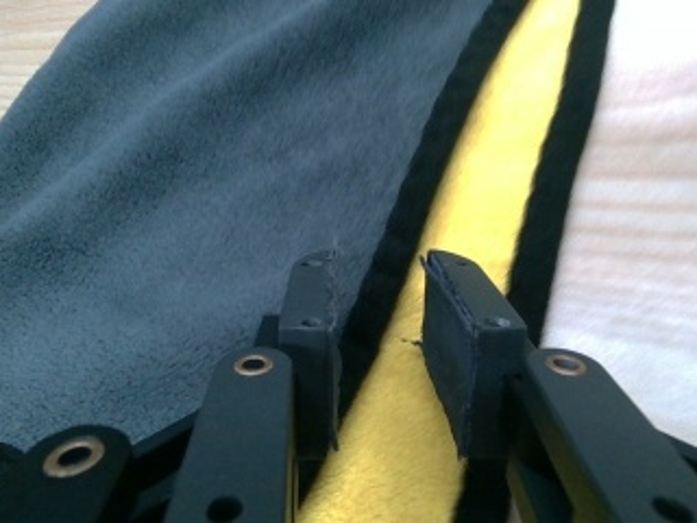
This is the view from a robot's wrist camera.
From the viewpoint of this photo, the point at (678, 160) is 119 millimeters away.
Relative to the camera, the point at (395, 188) sits at a depth of 122 millimeters.
The distance from the camera to the point at (353, 336) is 103 millimeters.
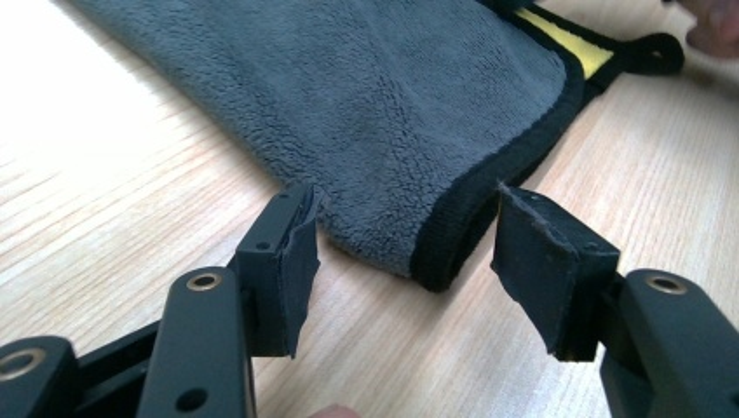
From the viewpoint of this photo, the point at (420, 164) is 120 millimeters away.
Relative to the camera, the point at (450, 291) sits at a depth of 119 millimeters.
The distance from the camera to the point at (398, 370) is 104 millimeters.
